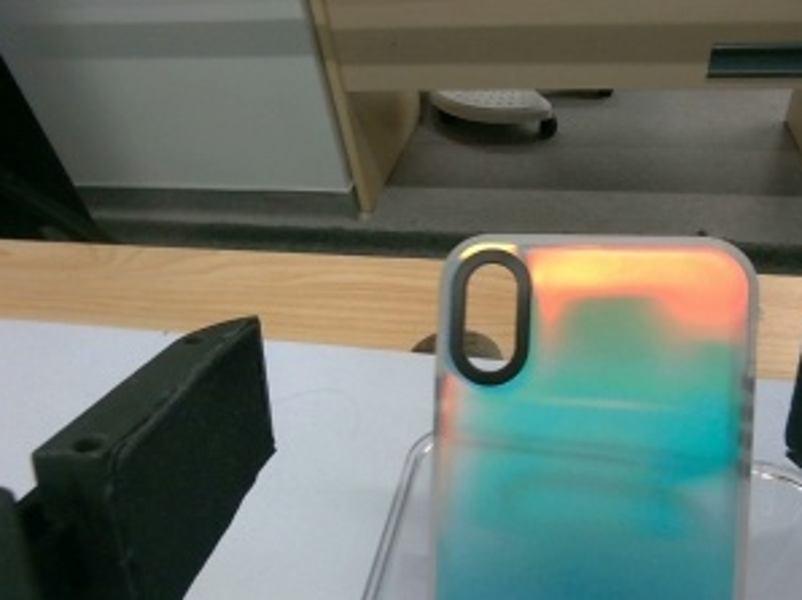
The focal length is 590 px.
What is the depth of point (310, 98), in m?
1.32
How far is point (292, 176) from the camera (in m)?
1.47
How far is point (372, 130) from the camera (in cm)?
151.0
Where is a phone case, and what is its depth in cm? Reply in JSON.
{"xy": [590, 472], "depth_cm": 13.6}
